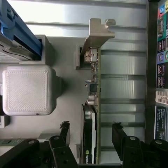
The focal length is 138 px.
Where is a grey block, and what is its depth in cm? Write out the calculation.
Location: (28, 89)
Edge pixels: (31, 65), (31, 115)
Size in the image = 115 - 65 = 50 px
Physical size ≈ 2.8 cm
Depth = focal length * physical size / size in the image = 138 * 2.8 / 50 = 7.7 cm
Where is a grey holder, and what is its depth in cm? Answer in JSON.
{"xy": [66, 70], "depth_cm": 21.9}
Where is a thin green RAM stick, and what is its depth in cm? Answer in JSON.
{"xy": [0, 142], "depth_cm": 20.0}
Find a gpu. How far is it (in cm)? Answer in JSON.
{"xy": [92, 105], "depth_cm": 15.0}
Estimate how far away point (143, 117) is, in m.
0.229
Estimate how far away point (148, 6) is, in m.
0.212
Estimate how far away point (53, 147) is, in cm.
9.0
